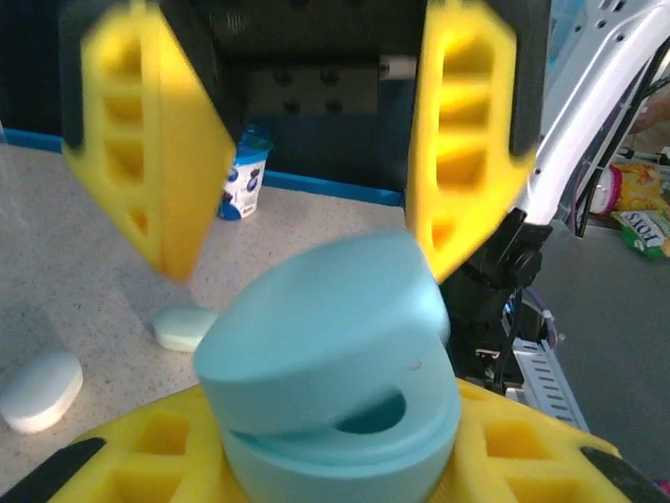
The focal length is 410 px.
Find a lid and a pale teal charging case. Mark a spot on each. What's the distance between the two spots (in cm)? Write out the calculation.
Lid: at (266, 350), depth ≈ 5.9 cm
Pale teal charging case: at (325, 371), depth ≈ 5.4 cm
Offset in the image plane ≈ 0.9 cm
Depth offset = 5.9 - 5.4 = 0.5 cm
Straight-line distance = sqrt(offset in the image plane^2 + depth offset^2) = sqrt(0.9^2 + 0.5^2) = 1.0 cm
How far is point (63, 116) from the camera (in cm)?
9.7
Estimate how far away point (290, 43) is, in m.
0.13
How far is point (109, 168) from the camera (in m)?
0.10
